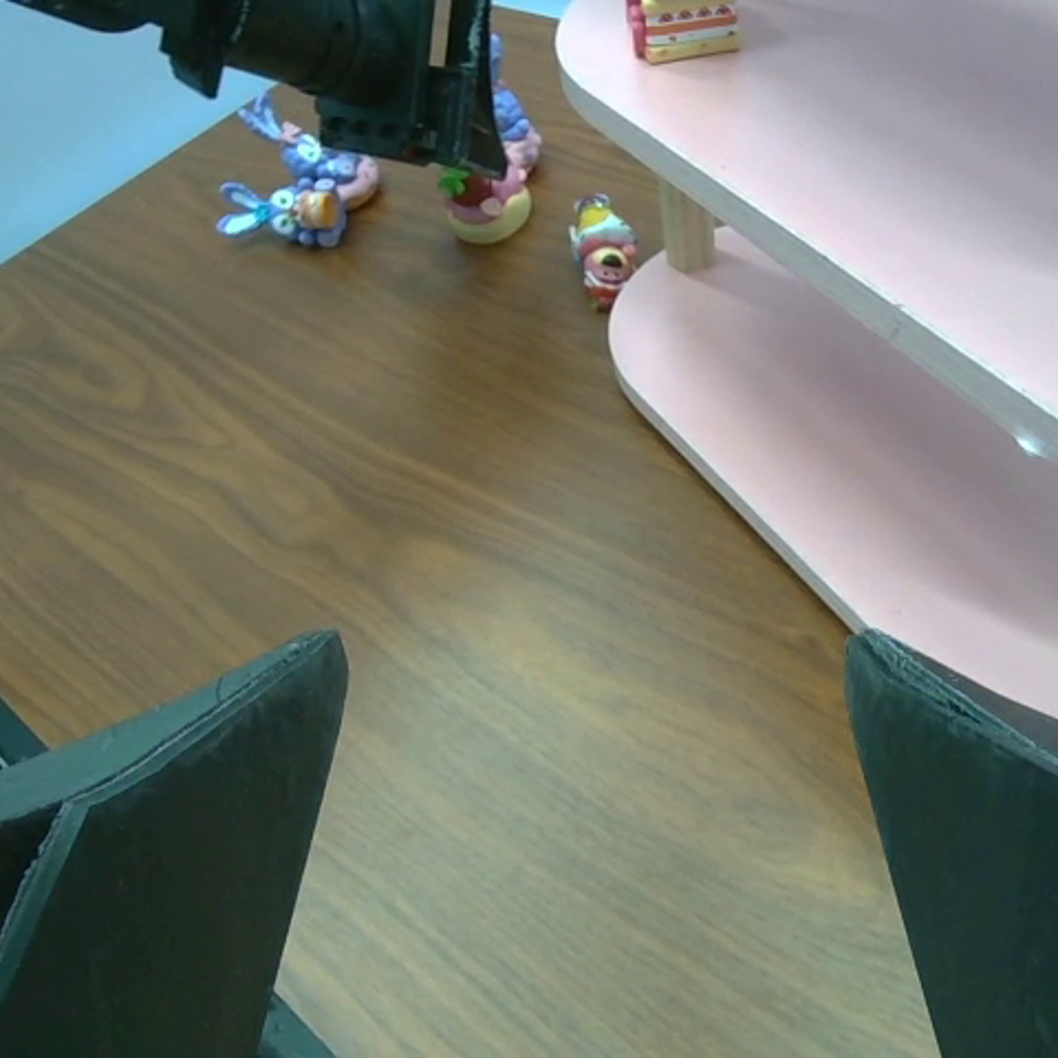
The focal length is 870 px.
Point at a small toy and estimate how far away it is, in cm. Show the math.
Position in the image: (602, 236)
Endpoints: (575, 261), (636, 240)
Apparent size = √((636 - 575)² + (261 - 240)²) = 65 px
Actual size ≈ 4.0 cm
Distance from the camera = focal length × actual size / apparent size = 870 × 4.0 / 65 = 53.5 cm
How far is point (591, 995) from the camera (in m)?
0.329
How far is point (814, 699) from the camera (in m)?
0.384
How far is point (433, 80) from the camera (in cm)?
47.2
